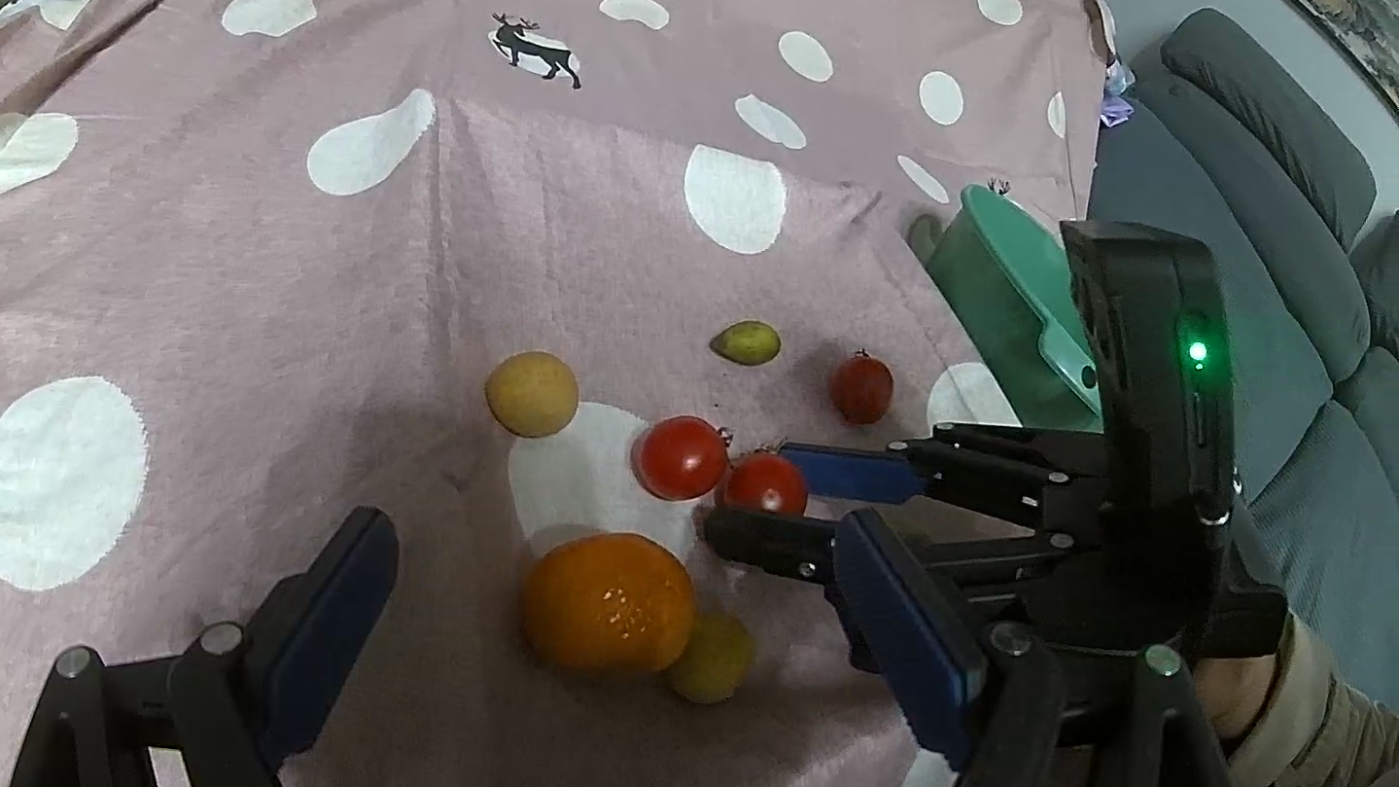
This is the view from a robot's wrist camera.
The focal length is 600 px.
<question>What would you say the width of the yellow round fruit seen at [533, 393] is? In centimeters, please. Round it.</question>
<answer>3 cm</answer>
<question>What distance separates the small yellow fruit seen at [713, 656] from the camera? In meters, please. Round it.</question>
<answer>0.14 m</answer>
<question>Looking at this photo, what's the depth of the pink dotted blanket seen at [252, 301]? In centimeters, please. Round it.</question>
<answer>18 cm</answer>
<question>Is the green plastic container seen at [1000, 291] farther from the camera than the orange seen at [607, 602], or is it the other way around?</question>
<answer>The green plastic container</answer>
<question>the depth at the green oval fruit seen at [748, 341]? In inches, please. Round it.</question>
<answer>10 in</answer>
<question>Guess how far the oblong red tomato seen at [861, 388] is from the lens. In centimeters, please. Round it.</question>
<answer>25 cm</answer>
